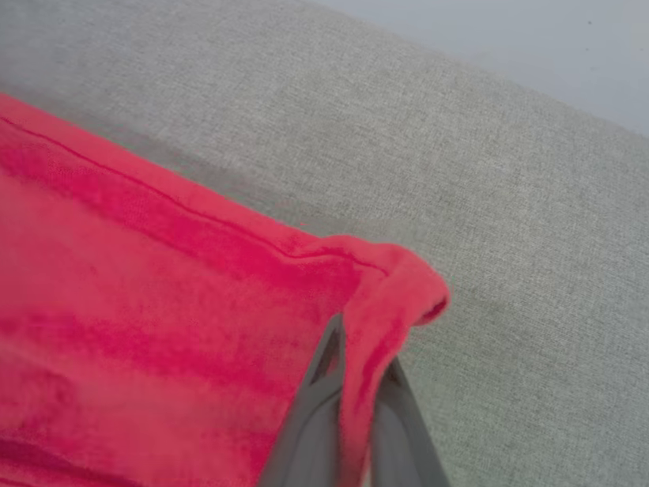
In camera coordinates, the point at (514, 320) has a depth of 19 cm.
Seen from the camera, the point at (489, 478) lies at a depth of 17 cm.
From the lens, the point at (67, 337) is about 17 cm away.
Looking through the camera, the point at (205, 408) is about 16 cm away.
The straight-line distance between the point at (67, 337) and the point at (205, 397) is 7 cm.
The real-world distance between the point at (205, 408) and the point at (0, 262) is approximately 12 cm.
